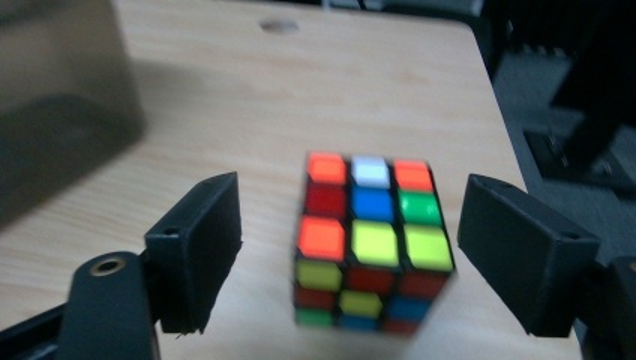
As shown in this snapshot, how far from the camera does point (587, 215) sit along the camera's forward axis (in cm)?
105.7

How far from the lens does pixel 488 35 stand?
0.917m

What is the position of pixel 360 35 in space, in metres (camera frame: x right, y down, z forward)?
(0.054, -0.180, 0.404)

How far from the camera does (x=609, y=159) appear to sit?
1.221 metres

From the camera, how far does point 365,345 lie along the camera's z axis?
0.468ft

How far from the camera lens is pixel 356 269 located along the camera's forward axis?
109 millimetres

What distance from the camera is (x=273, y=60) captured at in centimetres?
34.5

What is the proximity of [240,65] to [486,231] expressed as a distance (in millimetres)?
306

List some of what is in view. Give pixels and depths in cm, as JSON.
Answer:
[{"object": "puzzle cube", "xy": [371, 243], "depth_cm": 11.3}]

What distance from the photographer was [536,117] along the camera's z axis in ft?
4.887

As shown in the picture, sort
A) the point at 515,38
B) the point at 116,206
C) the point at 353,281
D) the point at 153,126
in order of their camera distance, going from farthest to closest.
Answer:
1. the point at 515,38
2. the point at 153,126
3. the point at 116,206
4. the point at 353,281

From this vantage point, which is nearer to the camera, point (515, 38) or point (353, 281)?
point (353, 281)

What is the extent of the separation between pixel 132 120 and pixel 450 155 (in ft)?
0.785

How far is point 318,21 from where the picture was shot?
0.435 metres

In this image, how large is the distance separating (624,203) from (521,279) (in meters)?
1.433

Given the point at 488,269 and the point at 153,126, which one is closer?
the point at 488,269

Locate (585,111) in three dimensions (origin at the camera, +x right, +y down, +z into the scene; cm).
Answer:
(94.0, -23.8, 113.4)

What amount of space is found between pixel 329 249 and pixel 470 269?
101 millimetres
